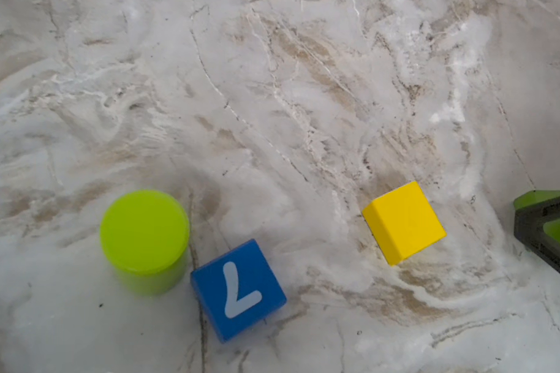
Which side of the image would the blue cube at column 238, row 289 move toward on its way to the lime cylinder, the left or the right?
left

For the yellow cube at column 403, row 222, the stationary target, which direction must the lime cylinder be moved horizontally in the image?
right

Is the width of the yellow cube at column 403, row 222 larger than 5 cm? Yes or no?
no

